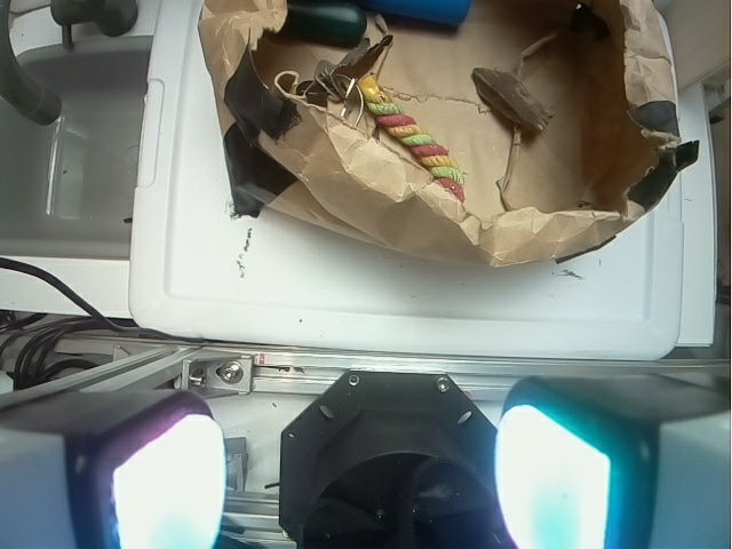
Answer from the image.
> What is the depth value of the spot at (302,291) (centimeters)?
approx. 28.3 cm
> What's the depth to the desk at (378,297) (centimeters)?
approx. 28.3 cm
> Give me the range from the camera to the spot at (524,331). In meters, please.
approx. 0.282 m
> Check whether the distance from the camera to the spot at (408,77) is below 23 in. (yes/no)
yes
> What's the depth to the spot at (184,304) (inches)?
approx. 11.1 in
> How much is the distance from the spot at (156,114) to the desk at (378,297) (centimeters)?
approx. 22.2 cm
